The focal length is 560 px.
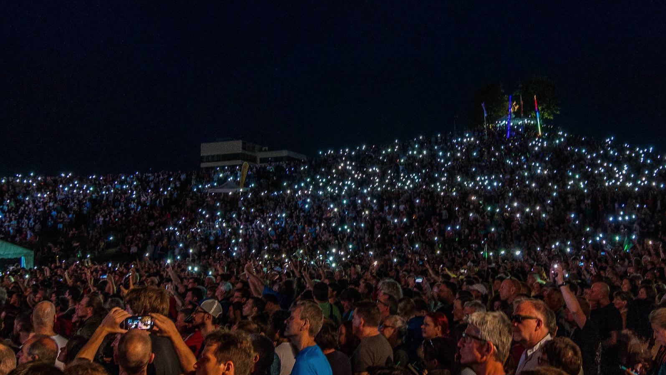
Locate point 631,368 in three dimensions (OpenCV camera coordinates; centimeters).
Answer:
(243, 147, 455)

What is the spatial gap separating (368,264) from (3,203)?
24246 mm

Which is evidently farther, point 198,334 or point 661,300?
point 661,300

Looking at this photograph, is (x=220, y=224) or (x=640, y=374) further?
(x=220, y=224)

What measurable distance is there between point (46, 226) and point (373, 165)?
17.5 metres

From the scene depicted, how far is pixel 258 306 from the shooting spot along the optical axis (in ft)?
19.2

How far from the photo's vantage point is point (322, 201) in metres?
25.9

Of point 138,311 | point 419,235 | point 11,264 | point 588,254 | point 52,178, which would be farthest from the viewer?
point 52,178

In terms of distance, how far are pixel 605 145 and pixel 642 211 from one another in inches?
629

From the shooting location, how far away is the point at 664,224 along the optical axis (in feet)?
56.2

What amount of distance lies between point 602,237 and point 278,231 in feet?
41.4

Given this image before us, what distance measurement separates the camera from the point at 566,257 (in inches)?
588

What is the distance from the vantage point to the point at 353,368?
4.25 meters

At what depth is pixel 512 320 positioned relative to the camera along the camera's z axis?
13.2 feet

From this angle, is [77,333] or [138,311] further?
[77,333]

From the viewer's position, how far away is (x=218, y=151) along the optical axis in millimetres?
74681

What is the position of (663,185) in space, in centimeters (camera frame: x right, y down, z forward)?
(1374, -9, 2317)

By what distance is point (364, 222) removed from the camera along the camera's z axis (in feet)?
73.3

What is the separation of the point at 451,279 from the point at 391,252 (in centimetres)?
952

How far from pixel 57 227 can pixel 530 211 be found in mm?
23091

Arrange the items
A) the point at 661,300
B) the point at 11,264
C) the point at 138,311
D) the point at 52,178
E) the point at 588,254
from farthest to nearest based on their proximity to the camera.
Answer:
the point at 52,178, the point at 11,264, the point at 588,254, the point at 661,300, the point at 138,311

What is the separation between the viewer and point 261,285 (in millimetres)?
8231

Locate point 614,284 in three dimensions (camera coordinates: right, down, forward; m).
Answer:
(4.20, 1.45, 8.34)
